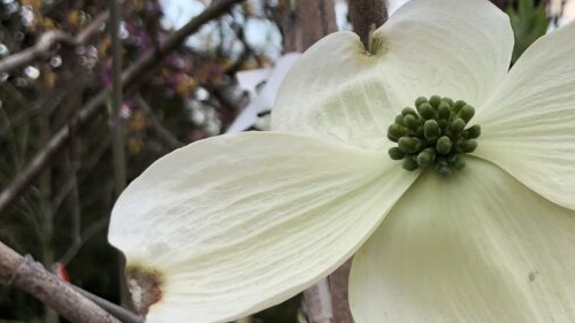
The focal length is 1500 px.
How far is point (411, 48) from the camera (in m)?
0.235
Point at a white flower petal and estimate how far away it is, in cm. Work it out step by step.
Pixel: (246, 223)
Edges: (128, 261), (413, 174)
Apparent size = √((413 - 128)² + (261 - 174)²) = 298 px
Real size ≈ 4.5 cm
Depth = focal length × real size / apparent size = 1500 × 4.5 / 298 = 22.7 cm
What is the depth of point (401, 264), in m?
0.224
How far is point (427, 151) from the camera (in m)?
0.228
